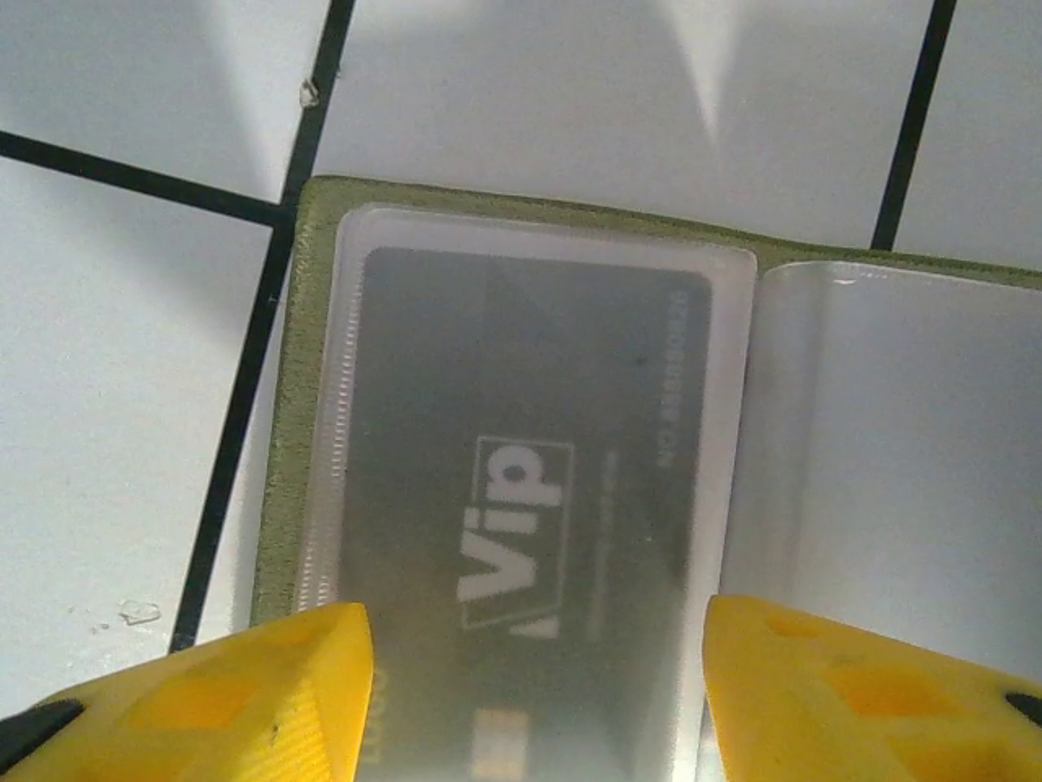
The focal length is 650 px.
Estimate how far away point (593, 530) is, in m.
0.100
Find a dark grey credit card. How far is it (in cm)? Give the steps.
Location: (526, 403)
Edges: (346, 512), (687, 538)
Span in pixels = sqrt((687 - 346)^2 + (538 - 512)^2) = 342 px
Real span ≈ 5.3 cm
Distance = focal length * real span / span in pixels = 650 * 5.3 / 342 = 10.1 cm
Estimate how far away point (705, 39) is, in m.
0.109
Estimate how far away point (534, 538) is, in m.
0.100
